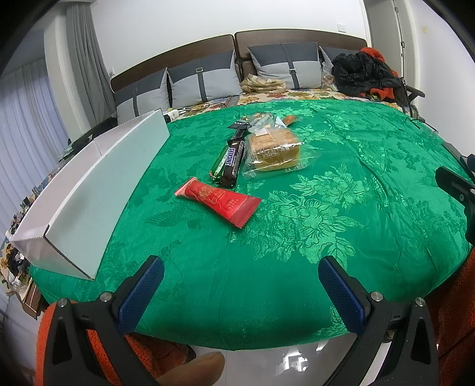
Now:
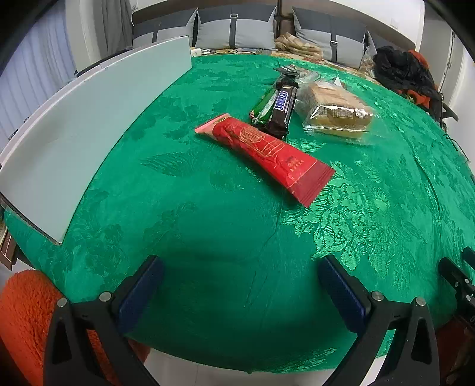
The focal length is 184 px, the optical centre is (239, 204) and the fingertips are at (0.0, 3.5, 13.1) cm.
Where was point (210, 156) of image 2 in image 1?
[187, 210]
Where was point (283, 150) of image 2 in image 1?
[224, 196]
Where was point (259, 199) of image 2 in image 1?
[217, 230]
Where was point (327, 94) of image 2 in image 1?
[259, 141]
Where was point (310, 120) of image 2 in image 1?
[250, 167]
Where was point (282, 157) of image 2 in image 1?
[223, 201]
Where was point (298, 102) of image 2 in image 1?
[246, 152]
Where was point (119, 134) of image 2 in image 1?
[125, 202]
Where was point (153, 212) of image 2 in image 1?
[155, 250]
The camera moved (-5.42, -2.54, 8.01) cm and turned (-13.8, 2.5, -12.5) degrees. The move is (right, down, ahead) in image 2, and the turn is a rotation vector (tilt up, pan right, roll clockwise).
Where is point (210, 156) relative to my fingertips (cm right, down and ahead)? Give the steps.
Match in image 1: (187, 210)
Lens distortion: small
Without the rotation = (187, 210) rotated by (13.8, -2.5, 12.5) degrees = (181, 152)
Parallax in x = 181 − 210 = -29 px
Pixels from centre = 181 − 239 = -58 px
Depth = (focal length × move right − pixels from centre × move ahead) ÷ parallax = (184 × (-5.42) − (-58) × 8.01) ÷ (-29) = (-997.28 − (-464.58)) ÷ (-29) = -532.7 ÷ (-29) = 18.4 cm
Right of the camera ≈ -3.0 cm
Down from the camera ≈ -4.9 cm
Offset = (right, down, depth) − fingertips = (-3.0, -4.9, 18.4) − (0.0, 3.5, 13.1) = (-3.0, -8.4, 5.3) cm
Between the fingers? no
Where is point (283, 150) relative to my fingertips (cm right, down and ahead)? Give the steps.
Match in image 1: (224, 196)
Lens distortion: small
Without the rotation = (224, 196) rotated by (13.8, -2.5, 12.5) degrees = (222, 146)
Parallax in x = 222 − 283 = -61 px
Pixels from centre = 222 − 239 = -17 px
Depth = (focal length × move right − pixels from centre × move ahead) ÷ parallax = (184 × (-5.42) − (-17) × 8.01) ÷ (-61) = (-997.28 − (-136.17)) ÷ (-61) = -861.11 ÷ (-61) = 14.1 cm
Right of the camera ≈ 3.5 cm
Down from the camera ≈ -4.4 cm
Offset = (right, down, depth) − fingertips = (3.5, -4.4, 14.1) − (0.0, 3.5, 13.1) = (3.5, -7.9, 1.0) cm
Between the fingers? no
